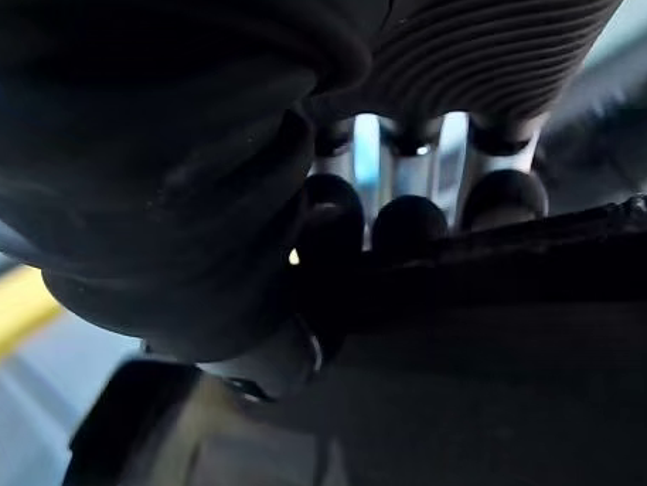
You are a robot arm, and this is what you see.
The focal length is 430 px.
Is the spot at (390, 63) at a shallower depth than the spot at (313, 119)?
yes
Is the spot at (457, 430) at a shallower depth than the spot at (348, 40)?
no
Is the spot at (382, 403) at a shallower depth than the spot at (214, 320)?
no
